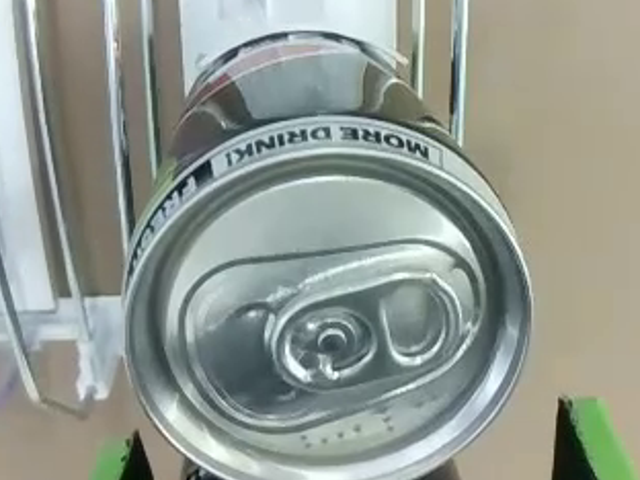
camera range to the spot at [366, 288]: 9.4 centimeters
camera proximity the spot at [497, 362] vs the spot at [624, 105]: the spot at [497, 362]
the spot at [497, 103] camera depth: 23.7 centimeters
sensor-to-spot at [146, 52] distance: 21.9 centimeters
